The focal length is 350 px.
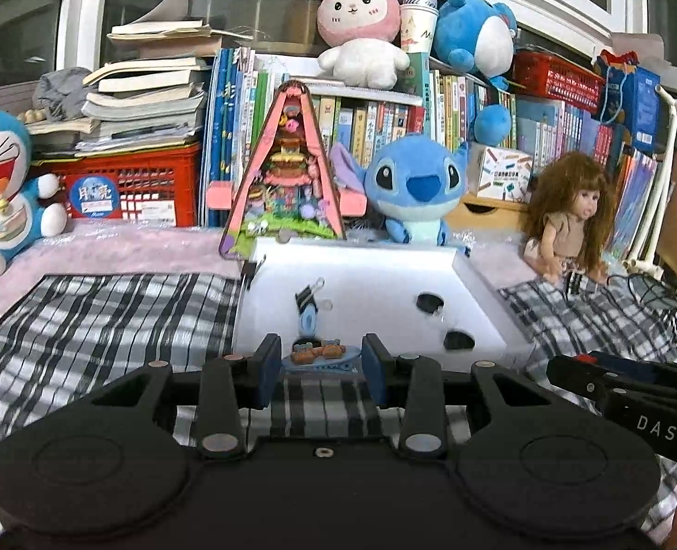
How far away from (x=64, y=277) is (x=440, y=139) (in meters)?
0.666

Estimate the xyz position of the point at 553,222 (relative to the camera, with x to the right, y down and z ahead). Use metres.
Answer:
(0.394, -0.091, 0.542)

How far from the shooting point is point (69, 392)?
8.90 inches

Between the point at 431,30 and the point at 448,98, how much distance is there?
0.453ft

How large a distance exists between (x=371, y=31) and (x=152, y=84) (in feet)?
1.286

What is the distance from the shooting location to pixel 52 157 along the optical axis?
401 mm

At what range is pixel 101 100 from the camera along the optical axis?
0.391 meters

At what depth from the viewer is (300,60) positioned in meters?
0.625

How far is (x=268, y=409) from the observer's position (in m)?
0.265

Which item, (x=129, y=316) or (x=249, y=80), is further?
(x=249, y=80)

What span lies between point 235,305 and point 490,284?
31.8 cm

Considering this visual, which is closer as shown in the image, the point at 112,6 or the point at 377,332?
the point at 377,332

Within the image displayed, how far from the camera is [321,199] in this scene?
0.467 metres

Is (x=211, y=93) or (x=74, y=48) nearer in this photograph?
(x=211, y=93)

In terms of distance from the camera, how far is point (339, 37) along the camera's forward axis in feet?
1.762

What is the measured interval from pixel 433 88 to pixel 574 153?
29.4 centimetres

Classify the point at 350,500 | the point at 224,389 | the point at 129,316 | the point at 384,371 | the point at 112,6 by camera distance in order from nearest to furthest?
the point at 350,500 → the point at 224,389 → the point at 384,371 → the point at 129,316 → the point at 112,6

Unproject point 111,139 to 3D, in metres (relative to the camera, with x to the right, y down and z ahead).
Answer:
(-0.348, -0.205, 0.420)

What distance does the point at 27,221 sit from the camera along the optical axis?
1.223ft

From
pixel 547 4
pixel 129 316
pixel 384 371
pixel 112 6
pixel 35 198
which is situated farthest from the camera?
pixel 547 4

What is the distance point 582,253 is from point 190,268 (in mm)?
677

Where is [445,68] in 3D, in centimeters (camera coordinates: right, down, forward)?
(20.6, -38.4, 54.6)

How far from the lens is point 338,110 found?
52.9 centimetres
